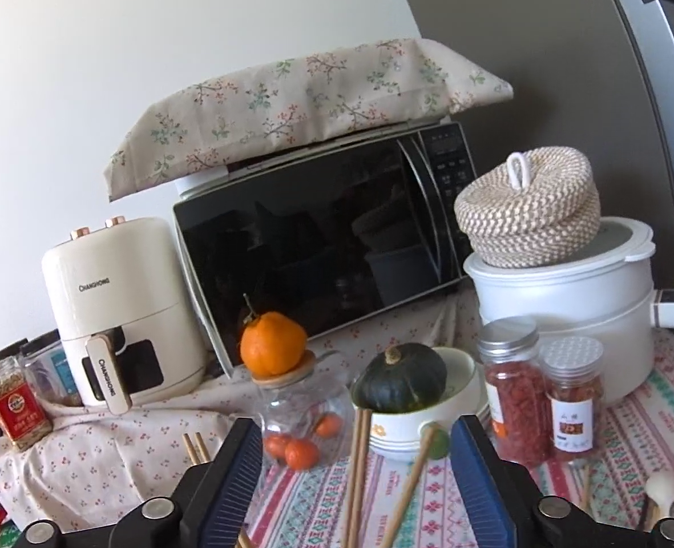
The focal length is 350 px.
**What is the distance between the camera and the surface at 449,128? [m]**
0.621 metres.

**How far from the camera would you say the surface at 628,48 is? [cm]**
42.7 centimetres.

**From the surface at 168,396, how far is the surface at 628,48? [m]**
0.867 metres.

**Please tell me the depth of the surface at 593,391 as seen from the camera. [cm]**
31.1 centimetres.

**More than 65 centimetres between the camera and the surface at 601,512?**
No.

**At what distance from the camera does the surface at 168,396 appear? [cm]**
60.3 centimetres.

